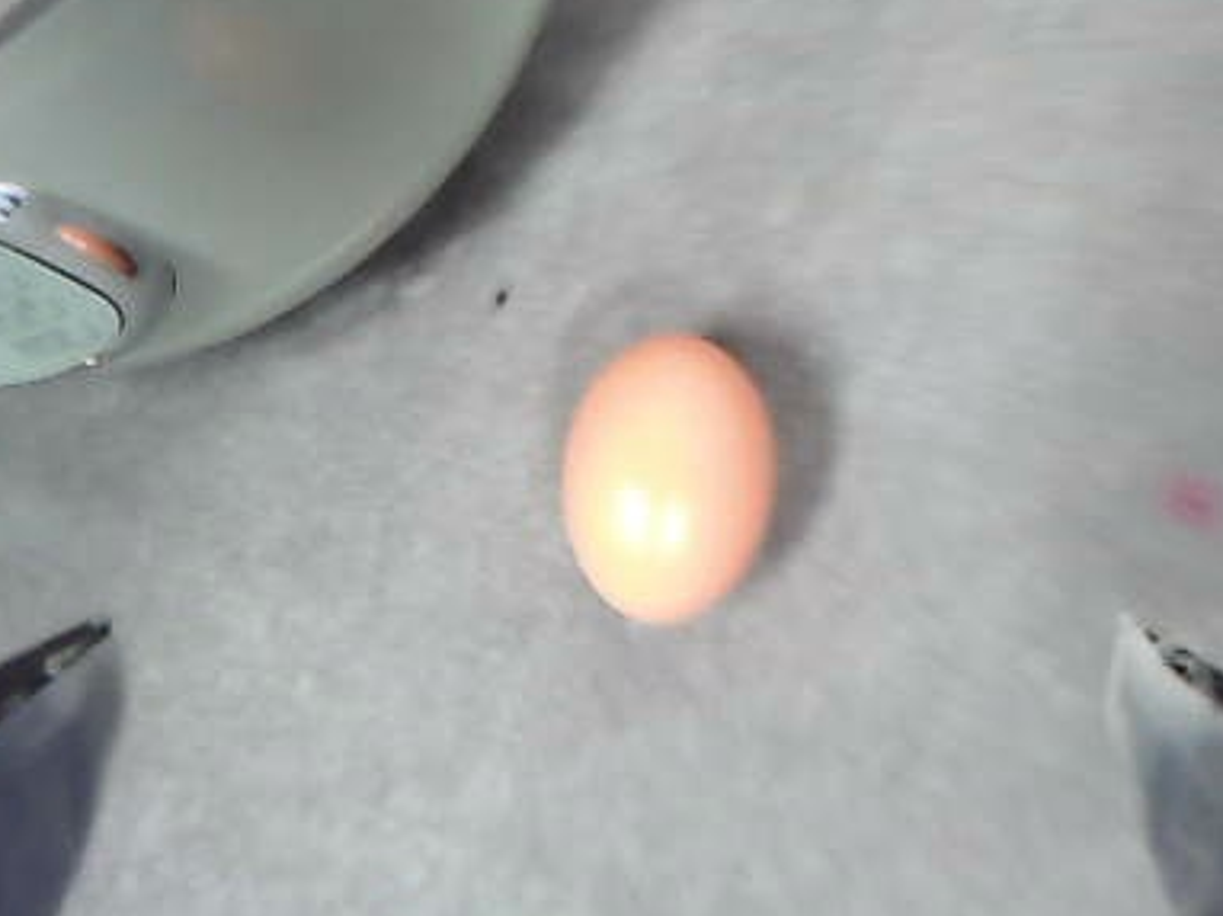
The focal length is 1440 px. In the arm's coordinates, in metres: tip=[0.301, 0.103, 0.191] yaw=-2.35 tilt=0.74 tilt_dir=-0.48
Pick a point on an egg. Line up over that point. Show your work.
Egg: pixel (670, 472)
Where the gripper would land: (860, 783)
Offset right in the picture ≈ -0.031 m
Offset up in the picture ≈ 0.055 m
Picture right, in the arm's axes = (cos(yaw), sin(yaw)) = (cos(-2.35), sin(-2.35)) = (-0.703, -0.711)
Picture up, in the arm's axes = (-sin(yaw), cos(yaw)) = (0.711, -0.703)
Move = offset right × picture right + offset up × picture up = -0.031 × (-0.703, -0.711) + 0.055 × (0.711, -0.703) = (0.061, -0.017) m
Goal = tip + move = (0.301, 0.103) + (0.061, -0.017) = (0.362, 0.086) m
Distance to move = √(0.061² + (-0.017)²) = 0.063 m
Lined up before the move (within 0.02 m)? 0.063 ≥ 0.02, so no
